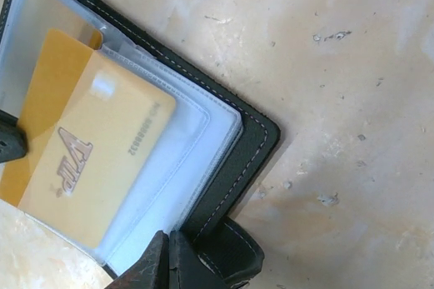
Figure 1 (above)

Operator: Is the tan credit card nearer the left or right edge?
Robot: left
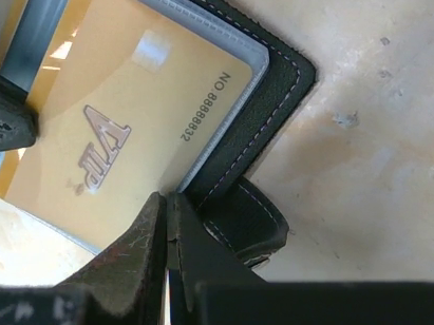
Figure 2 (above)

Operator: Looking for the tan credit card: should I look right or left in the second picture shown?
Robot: left
